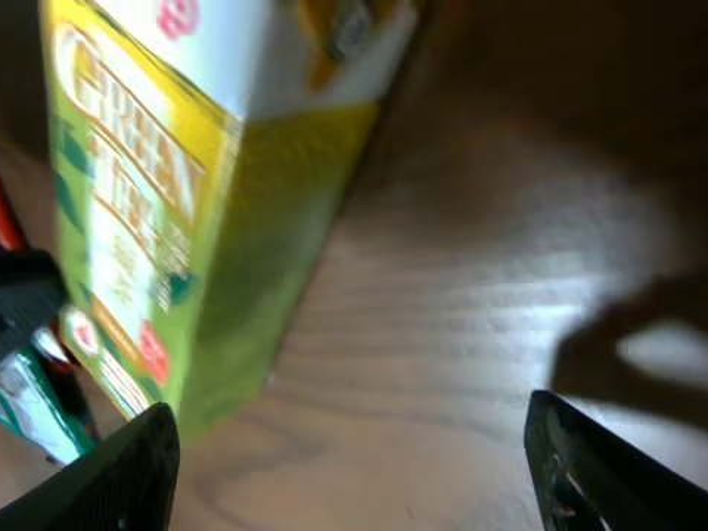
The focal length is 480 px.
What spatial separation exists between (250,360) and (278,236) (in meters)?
0.050

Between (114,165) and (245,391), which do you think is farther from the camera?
(245,391)

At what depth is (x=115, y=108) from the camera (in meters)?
0.083

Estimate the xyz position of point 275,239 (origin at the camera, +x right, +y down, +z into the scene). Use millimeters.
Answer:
(-17, -5, 100)

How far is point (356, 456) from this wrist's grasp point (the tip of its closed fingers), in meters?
0.059

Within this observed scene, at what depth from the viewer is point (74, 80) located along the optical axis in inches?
3.42

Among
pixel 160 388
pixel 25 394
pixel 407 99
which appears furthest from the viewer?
pixel 25 394

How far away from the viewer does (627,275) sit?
86 millimetres

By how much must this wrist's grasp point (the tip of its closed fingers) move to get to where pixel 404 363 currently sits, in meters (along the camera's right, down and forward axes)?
(0.016, -0.009, 0.028)

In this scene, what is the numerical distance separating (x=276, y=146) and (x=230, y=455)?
156 millimetres

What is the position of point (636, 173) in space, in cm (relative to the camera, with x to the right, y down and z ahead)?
(4.6, -1.5, 7.9)

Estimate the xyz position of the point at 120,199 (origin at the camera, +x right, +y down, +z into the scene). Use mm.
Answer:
(-47, -13, 95)

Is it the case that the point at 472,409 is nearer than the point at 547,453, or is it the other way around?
the point at 547,453

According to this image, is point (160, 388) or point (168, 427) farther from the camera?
point (160, 388)

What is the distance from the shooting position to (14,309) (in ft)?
0.423

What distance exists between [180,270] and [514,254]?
0.215 ft

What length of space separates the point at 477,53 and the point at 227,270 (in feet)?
0.201

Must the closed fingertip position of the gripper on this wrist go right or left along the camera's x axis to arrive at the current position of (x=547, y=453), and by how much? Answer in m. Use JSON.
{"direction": "right", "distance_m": 0.038}

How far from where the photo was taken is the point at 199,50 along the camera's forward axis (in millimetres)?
65

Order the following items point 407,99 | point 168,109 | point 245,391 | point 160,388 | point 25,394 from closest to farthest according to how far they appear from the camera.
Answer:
point 168,109, point 407,99, point 160,388, point 245,391, point 25,394

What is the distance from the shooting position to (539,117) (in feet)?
0.275

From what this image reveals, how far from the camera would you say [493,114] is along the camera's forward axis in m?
0.088

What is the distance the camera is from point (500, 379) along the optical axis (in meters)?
0.109

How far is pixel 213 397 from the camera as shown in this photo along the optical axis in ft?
0.425

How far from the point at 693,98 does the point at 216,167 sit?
0.073 meters

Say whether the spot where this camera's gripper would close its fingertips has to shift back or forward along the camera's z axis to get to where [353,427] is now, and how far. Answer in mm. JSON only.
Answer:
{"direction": "forward", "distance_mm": 49}

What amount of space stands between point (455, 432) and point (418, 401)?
1.2 cm
